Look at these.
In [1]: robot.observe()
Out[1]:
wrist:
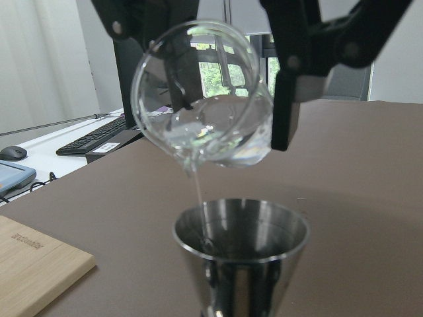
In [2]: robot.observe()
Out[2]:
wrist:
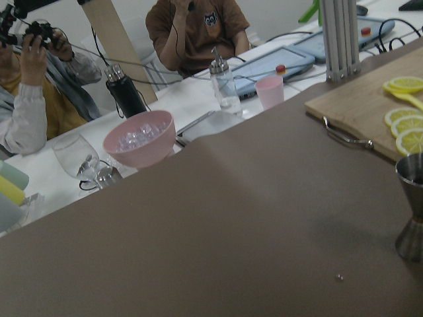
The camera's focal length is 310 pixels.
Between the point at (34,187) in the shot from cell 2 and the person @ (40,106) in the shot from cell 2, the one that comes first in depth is the point at (34,187) in the shot from cell 2.
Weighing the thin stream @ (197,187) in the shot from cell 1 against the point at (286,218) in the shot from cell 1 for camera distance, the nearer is the point at (286,218) in the shot from cell 1.
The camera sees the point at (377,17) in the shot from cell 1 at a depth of 10cm.
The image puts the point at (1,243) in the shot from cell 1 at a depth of 45cm.
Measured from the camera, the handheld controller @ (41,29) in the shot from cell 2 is 96cm away.
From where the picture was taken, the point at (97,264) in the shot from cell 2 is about 46cm away.
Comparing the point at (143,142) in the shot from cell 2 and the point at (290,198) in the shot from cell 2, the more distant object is the point at (143,142) in the shot from cell 2.
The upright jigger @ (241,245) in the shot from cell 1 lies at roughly 13cm from the camera.
